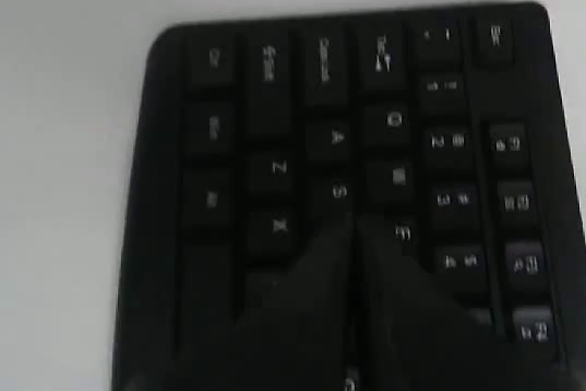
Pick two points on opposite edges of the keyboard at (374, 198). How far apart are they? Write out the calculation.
True size ~ 14.1 cm
Endpoints: (129, 196), (576, 201)
Size in the image = sqrt((576 - 129)**2 + (201 - 196)**2) = 447 px
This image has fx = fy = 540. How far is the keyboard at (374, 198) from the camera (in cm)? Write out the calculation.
Depth = focal length * true size / size in the image = 540 * 14.1 / 447 = 17.0 cm
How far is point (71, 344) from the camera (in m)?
0.17
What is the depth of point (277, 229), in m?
0.17
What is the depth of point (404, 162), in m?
0.17
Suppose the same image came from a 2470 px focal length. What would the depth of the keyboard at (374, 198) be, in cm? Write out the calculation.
Depth = focal length * true size / size in the image = 2470 * 14.1 / 447 = 77.9 cm
